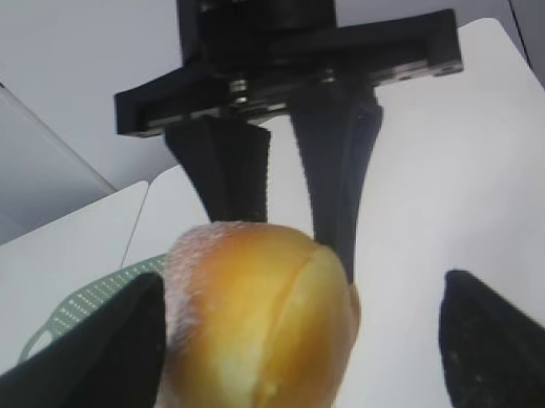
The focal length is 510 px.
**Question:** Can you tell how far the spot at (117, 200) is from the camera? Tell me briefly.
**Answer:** Around 88.9 centimetres.

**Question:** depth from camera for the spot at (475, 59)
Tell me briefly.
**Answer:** About 62.4 centimetres from the camera.

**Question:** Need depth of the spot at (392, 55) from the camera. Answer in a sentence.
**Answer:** The spot at (392, 55) sits about 18.3 centimetres away.

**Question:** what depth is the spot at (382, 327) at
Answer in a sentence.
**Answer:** Its depth is about 45.5 centimetres.

